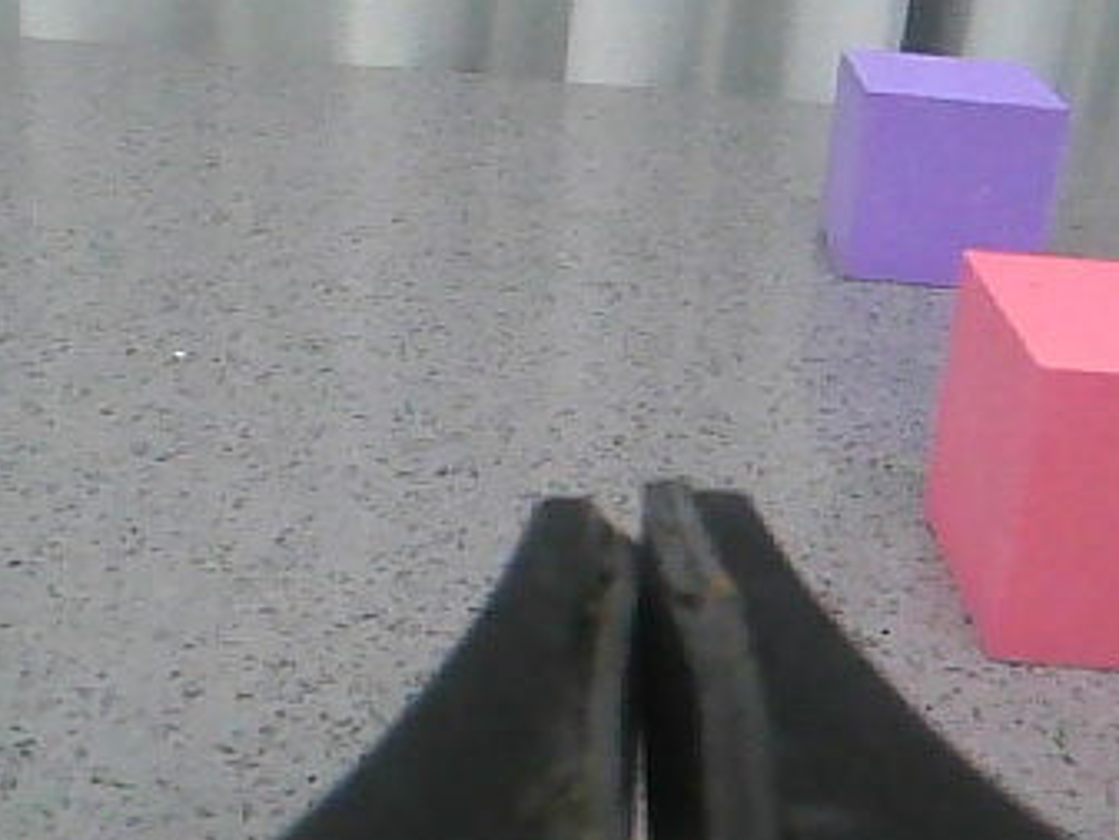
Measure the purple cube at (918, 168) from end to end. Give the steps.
Physical size ≈ 7.1 cm
Edges: (827, 160), (1055, 180)
Size in pixels = √((1055 − 827)² + (180 − 160)²) = 229 px
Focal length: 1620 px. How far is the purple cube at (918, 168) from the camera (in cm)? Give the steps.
Depth = focal length × physical size / size in pixels = 1620 × 7.1 / 229 = 50.2 cm
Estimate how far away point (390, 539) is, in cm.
32.7
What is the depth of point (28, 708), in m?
0.267
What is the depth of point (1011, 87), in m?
0.503
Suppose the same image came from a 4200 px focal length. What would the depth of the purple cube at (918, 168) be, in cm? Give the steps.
Depth = focal length × physical size / size in pixels = 4200 × 7.1 / 229 = 130.2 cm
